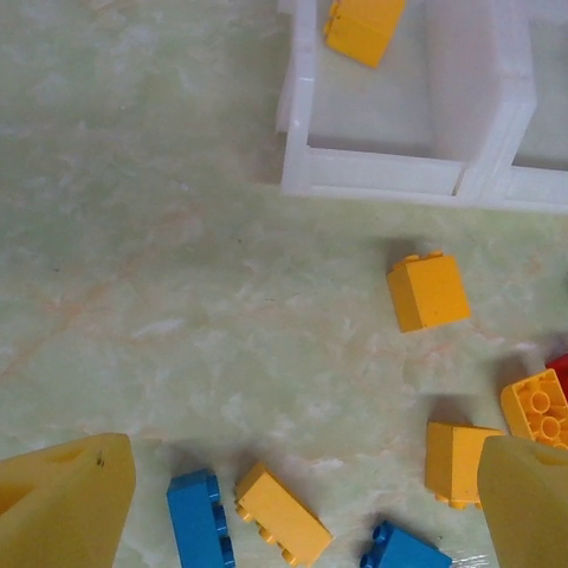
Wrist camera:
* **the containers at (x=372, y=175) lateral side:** Right
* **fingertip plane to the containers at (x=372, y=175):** 19.4 cm
